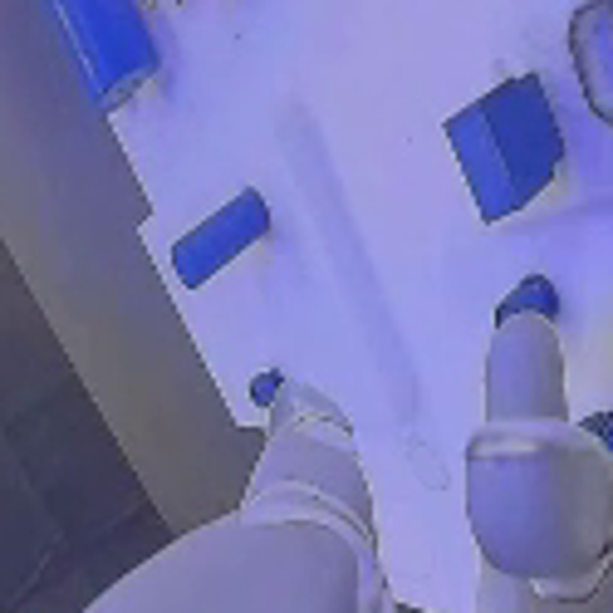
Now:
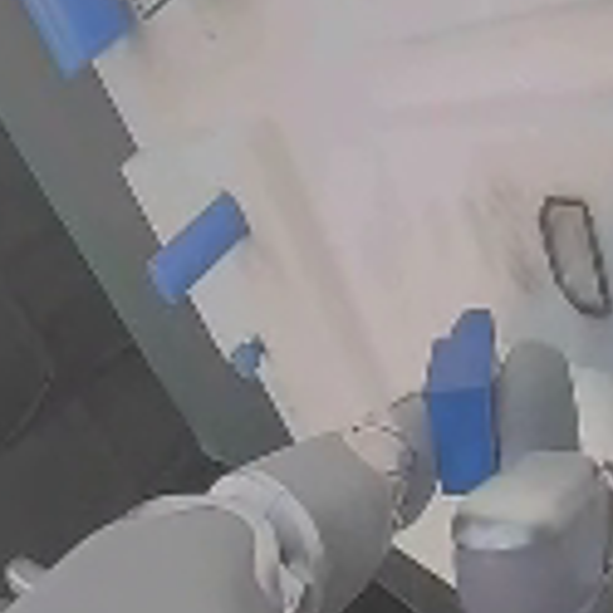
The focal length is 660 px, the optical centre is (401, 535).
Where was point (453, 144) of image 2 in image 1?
[480, 15]
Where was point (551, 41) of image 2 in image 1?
out of view
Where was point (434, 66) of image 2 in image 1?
out of view
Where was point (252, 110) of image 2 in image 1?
[276, 96]
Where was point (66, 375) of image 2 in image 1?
[70, 542]
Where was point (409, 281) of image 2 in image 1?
[437, 214]
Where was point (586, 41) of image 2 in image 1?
out of view
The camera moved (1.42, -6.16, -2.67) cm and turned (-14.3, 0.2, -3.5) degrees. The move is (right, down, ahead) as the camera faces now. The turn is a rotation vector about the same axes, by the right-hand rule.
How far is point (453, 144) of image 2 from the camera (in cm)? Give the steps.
Match in image 1: (480, 15)
Lens distortion: too large to triangulate
Depth ≈ 14.0 cm
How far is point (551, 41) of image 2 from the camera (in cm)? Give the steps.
Match in image 1: out of view, so can't triangulate
Depth ≈ 10.7 cm
